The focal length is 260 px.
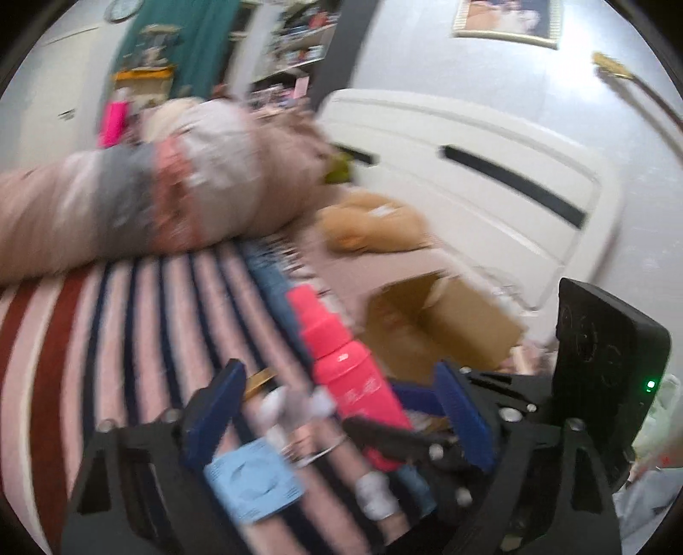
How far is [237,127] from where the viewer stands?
18.14 inches

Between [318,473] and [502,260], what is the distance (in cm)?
69.5

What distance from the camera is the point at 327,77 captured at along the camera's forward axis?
3.794ft

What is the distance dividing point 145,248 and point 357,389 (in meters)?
0.573

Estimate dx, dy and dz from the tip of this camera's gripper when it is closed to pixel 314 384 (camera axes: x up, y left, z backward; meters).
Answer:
(-0.104, 0.037, -0.231)

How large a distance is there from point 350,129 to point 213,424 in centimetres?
130.8

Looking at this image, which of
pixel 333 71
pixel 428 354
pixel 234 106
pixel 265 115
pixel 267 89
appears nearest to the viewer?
pixel 428 354

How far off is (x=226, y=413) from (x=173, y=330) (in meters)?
0.339

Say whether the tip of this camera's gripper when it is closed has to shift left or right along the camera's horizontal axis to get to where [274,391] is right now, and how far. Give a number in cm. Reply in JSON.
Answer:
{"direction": "left", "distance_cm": 8.6}

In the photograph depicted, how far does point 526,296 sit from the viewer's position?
0.591 metres

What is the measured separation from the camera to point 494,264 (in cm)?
66.5

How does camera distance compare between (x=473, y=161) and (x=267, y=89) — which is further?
(x=267, y=89)

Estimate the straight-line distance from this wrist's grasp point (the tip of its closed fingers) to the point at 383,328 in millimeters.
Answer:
150

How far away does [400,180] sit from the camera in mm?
905

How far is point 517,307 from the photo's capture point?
0.613 meters

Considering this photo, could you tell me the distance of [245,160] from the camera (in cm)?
48.3

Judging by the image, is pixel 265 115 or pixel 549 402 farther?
pixel 265 115

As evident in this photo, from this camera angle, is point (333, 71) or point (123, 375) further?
point (333, 71)

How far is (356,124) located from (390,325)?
3.747 ft

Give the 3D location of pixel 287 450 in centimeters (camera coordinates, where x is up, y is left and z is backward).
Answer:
(-19.0, 6.2, -26.3)

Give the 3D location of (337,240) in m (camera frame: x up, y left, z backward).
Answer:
(0.105, 0.006, -0.566)

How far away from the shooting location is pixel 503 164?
608 mm

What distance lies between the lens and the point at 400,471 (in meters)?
0.270

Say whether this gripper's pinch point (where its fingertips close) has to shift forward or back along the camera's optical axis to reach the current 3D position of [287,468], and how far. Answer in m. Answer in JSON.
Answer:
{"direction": "forward", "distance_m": 0.089}

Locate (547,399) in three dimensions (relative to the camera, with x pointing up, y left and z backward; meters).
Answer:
(-0.068, -0.127, -0.112)

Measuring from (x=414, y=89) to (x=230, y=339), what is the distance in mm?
1277

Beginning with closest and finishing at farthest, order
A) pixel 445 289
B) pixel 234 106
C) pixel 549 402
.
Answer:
pixel 549 402 < pixel 445 289 < pixel 234 106
